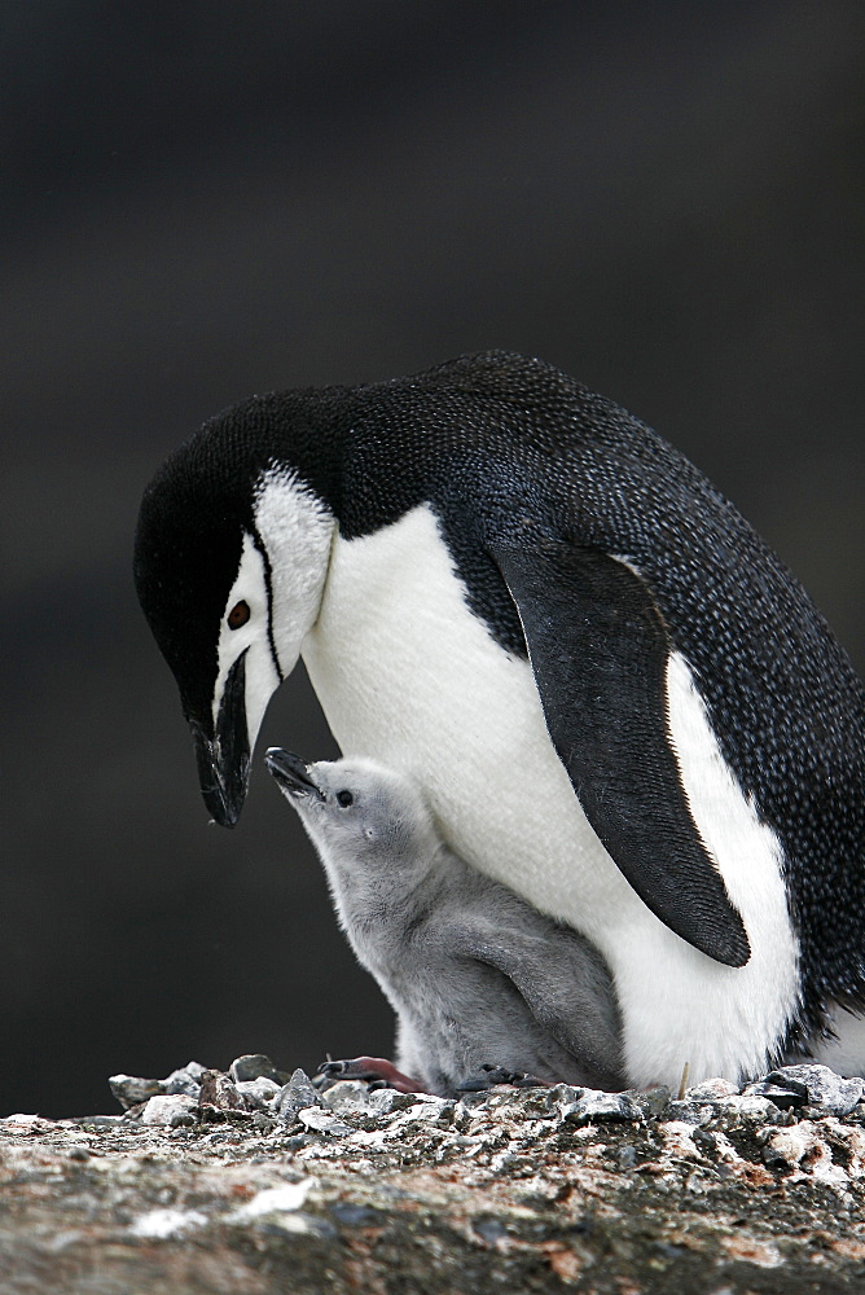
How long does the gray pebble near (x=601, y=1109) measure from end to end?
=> ~32 millimeters
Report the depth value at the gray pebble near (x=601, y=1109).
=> ~921 millimeters
